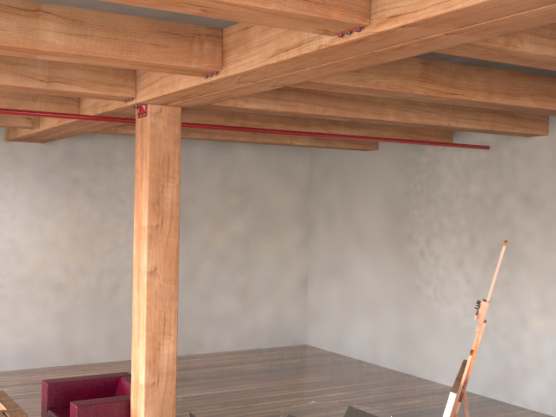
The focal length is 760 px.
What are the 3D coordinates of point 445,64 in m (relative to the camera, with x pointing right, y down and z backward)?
(1.27, -1.10, -5.89)

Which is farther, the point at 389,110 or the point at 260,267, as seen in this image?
the point at 260,267

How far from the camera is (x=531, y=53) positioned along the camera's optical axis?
4.23 metres

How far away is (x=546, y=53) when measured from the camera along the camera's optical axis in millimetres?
4278

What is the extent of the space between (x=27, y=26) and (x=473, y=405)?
6908 millimetres

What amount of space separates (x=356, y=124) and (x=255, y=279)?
3.91 m

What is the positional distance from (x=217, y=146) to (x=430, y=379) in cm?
463

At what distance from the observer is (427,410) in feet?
28.6

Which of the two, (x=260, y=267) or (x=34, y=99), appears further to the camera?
(x=260, y=267)

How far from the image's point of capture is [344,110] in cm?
721

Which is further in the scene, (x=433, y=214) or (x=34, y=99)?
(x=433, y=214)

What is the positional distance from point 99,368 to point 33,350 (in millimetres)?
934

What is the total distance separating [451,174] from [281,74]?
5.72 metres

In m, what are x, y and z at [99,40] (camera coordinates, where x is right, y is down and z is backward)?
(-1.04, -0.98, -4.42)

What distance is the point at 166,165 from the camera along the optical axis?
6.24m

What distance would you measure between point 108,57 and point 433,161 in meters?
6.58

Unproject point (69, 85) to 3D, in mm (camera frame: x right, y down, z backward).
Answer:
(-1602, -949, -5803)

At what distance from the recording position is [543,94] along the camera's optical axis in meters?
6.48

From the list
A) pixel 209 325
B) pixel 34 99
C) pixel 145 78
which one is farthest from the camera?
pixel 209 325

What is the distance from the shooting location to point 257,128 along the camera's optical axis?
25.3 feet

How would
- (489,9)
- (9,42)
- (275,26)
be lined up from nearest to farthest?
(489,9)
(275,26)
(9,42)

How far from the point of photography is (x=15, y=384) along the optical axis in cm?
935

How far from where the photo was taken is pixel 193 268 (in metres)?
11.6
